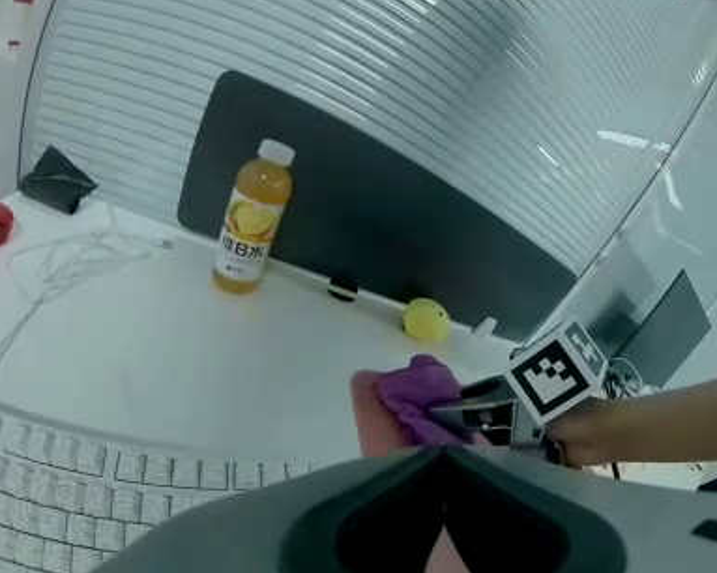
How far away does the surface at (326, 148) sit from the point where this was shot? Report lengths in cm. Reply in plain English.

Measured from the camera, the surface at (326, 148) is 39.3 centimetres away.

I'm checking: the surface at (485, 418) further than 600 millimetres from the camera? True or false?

false

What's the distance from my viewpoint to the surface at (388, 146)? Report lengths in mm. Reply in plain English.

The surface at (388, 146) lies at roughly 395 millimetres from the camera.

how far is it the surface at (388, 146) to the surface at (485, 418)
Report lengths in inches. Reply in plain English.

From the surface at (388, 146) to the surface at (485, 418) it is 14.9 inches.

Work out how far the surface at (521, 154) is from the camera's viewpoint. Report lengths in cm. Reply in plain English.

From the viewpoint of this photo, the surface at (521, 154) is 44.4 centimetres away.

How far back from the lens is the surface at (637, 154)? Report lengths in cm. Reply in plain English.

The z-distance from the camera to the surface at (637, 154) is 42.6 centimetres.

